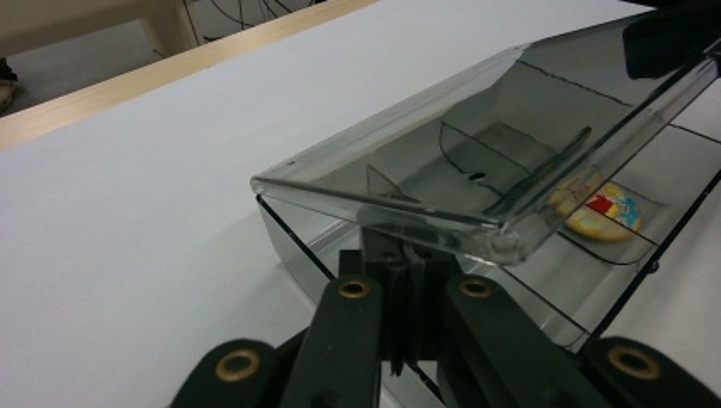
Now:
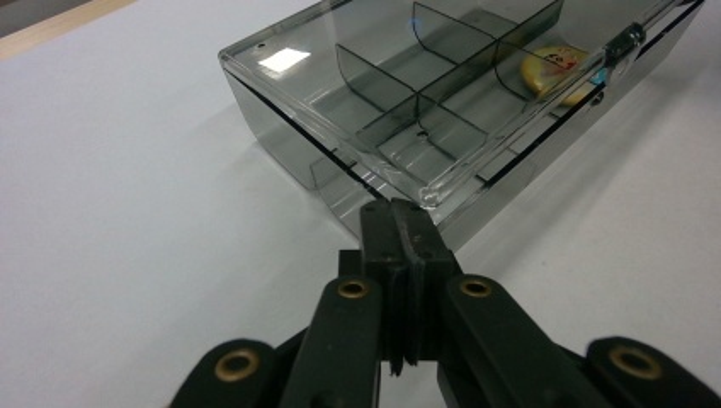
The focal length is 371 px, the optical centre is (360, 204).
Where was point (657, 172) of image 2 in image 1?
[704, 328]
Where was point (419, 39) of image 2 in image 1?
[443, 152]
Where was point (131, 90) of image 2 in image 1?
[144, 187]
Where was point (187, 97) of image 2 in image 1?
[203, 200]
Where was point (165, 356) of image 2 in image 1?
out of view
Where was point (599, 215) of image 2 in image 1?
hidden
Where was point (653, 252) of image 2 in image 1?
out of view
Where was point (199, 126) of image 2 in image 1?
[214, 236]
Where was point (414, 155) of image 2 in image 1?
hidden
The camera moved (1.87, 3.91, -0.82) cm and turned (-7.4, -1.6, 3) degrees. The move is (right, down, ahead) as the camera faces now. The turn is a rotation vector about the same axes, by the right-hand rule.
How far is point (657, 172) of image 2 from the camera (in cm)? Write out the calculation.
In image 1: (704, 328)
Lens distortion: small
With the camera's turn undone = (704, 328) rotated by (7.4, 1.6, -3) degrees = (717, 261)
Shift in y = 261 - 172 = 89 px
Pixels from centre = 261 - 204 = 57 px
Depth = (focal length * move down - pixels from centre * move ahead) / shift = (371 * 3.91 - 57 * (-0.82)) / 89 = (1450.61 - (-46.74)) / 89 = 1497.35 / 89 = 16.8 cm
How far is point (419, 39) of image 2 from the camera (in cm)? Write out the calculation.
In image 1: (443, 152)
Lens distortion: small
With the camera's turn undone = (443, 152) rotated by (7.4, 1.6, -3) degrees = (452, 97)
Shift in y = 97 - 39 = 58 px
Pixels from centre = 97 - 204 = -107 px
Depth = (focal length * move down - pixels from centre * move ahead) / shift = (371 * 3.91 - (-107) * (-0.82)) / 58 = (1450.61 - 87.74) / 58 = 1362.87 / 58 = 23.5 cm
